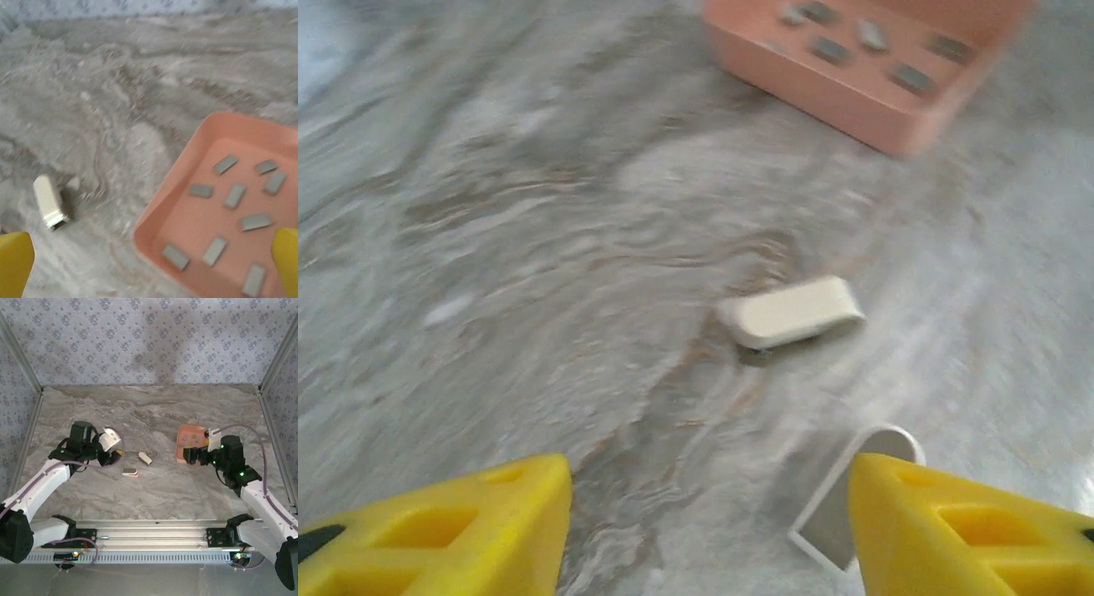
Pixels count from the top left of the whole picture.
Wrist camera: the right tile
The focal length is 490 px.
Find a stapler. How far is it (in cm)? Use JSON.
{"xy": [791, 312], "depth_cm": 23.3}
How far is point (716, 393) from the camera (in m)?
0.259
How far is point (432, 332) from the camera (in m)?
0.299
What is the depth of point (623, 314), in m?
0.287
